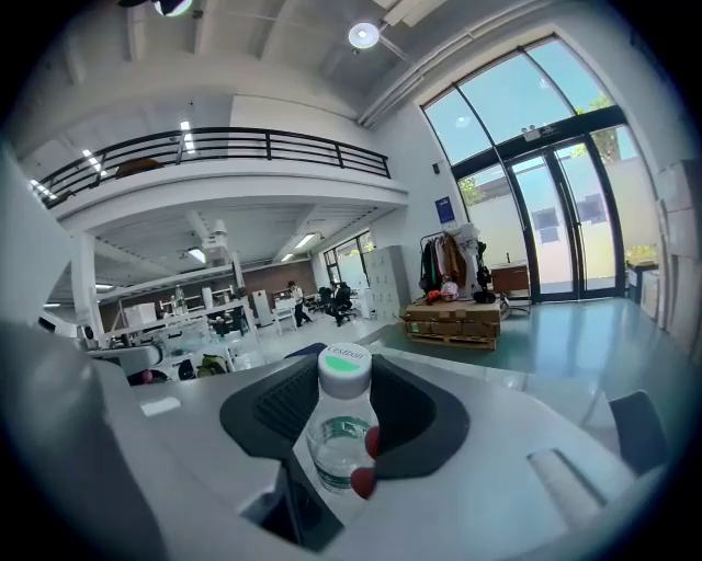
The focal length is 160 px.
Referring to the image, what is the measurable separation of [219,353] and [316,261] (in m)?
5.34

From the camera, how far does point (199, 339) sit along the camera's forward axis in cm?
140.1

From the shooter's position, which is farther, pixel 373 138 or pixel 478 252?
pixel 373 138

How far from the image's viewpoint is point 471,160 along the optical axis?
2.18 meters

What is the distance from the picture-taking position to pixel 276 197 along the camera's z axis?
1889 millimetres

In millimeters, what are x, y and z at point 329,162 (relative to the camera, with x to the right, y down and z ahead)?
(-316, -1945, 2538)

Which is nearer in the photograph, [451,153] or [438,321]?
[438,321]

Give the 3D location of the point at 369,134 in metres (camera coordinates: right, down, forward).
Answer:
(0.512, -3.442, 3.316)

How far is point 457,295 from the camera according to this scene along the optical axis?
210.8cm

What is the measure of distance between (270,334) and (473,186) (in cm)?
631.7

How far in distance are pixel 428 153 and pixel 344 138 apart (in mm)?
1721

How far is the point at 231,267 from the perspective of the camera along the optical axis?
1579 millimetres

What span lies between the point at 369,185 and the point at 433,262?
1713 mm

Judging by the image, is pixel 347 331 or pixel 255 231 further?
pixel 347 331

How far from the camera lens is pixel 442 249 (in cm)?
246.7

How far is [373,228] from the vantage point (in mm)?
4244

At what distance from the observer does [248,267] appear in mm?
5650
